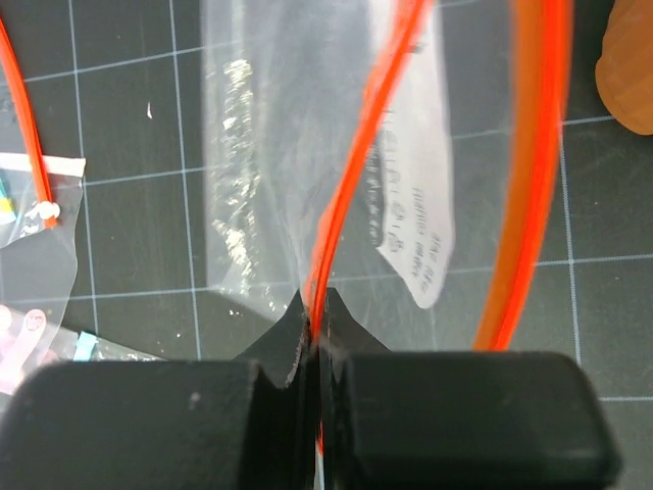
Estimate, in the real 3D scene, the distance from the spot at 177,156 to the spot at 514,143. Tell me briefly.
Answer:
approx 28.8 centimeters
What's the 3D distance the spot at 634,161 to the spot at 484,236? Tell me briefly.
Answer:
roughly 12.3 centimeters
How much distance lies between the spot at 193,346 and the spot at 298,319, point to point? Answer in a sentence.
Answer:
That's roughly 28.2 centimeters.
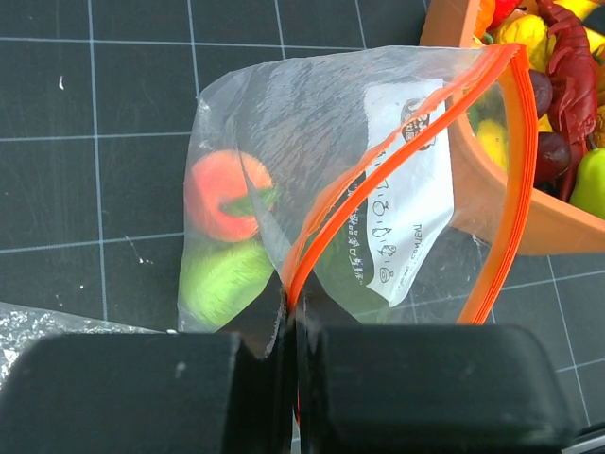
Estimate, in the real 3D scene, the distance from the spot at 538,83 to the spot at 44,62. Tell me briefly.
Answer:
approx 50.6 centimeters
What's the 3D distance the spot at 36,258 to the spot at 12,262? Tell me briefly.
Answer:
roughly 1.9 centimeters
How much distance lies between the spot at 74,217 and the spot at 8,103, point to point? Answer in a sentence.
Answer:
That's roughly 12.9 centimeters.
